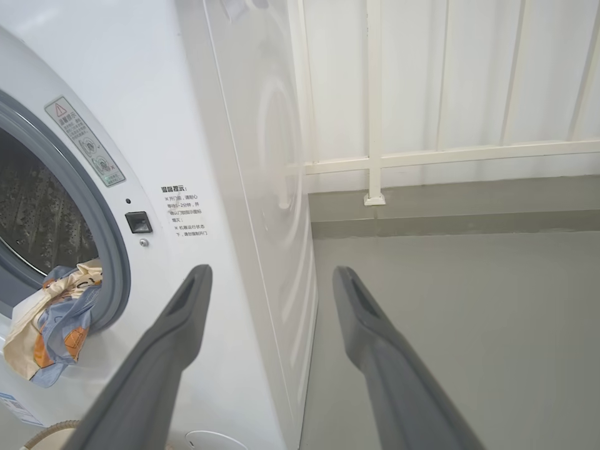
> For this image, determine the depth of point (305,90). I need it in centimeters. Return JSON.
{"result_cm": 111.2}
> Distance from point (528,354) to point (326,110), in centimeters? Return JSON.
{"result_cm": 92.1}
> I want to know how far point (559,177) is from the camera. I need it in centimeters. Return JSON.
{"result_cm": 121.7}
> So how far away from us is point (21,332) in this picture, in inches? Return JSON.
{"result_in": 14.3}
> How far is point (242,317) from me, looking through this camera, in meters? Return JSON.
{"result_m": 0.297}
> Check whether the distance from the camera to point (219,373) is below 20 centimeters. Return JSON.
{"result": false}
